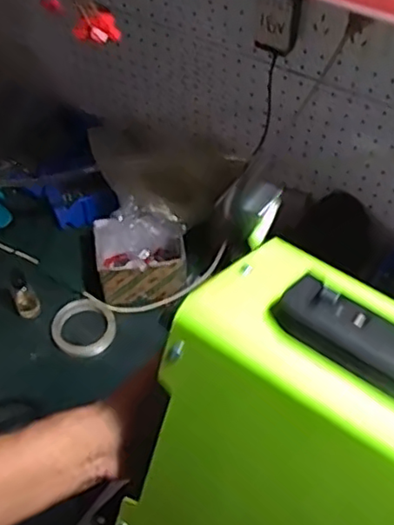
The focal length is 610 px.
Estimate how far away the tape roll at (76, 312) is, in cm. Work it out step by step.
Opposite edges: (50, 328), (116, 327)
True size ≈ 10.8 cm
Apparent size = √((116 - 50)² + (328 - 327)²) = 66 px
Depth = focal length × true size / apparent size = 610 × 10.8 / 66 = 99.8 cm
